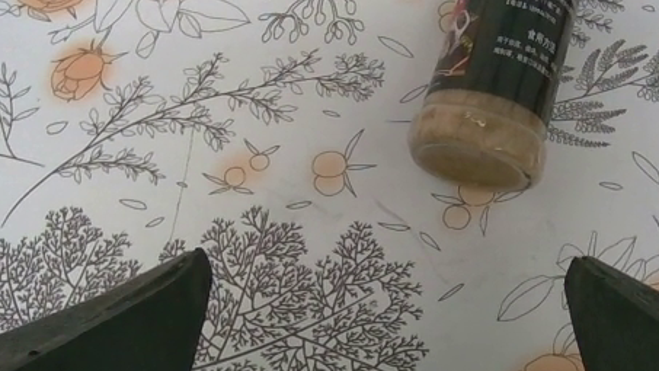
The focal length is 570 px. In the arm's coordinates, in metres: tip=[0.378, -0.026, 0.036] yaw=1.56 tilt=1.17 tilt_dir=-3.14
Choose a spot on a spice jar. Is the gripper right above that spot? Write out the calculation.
Spice jar: pixel (514, 24)
Going straight down, the gripper lands at: (389, 284)
Offset right in the picture ≈ 0.035 m
Offset up in the picture ≈ 0.065 m
Picture right, in the arm's axes = (cos(yaw), sin(yaw)) = (cos(1.56), sin(1.56)) = (0.011, 1.000)
Picture up, in the arm's axes = (-sin(yaw), cos(yaw)) = (-1.000, 0.011)
Move = offset right · picture right + offset up · picture up = 0.035 · (0.011, 1.000) + 0.065 · (-1.000, 0.011) = (-0.065, 0.036) m
New position = tip + move = (0.378, -0.026) + (-0.065, 0.036) = (0.313, 0.010) m
Length of the move = √((-0.065)² + 0.036²) = 0.074 m
Lined up (within 0.02 m)? 0.074 ≥ 0.02, so no
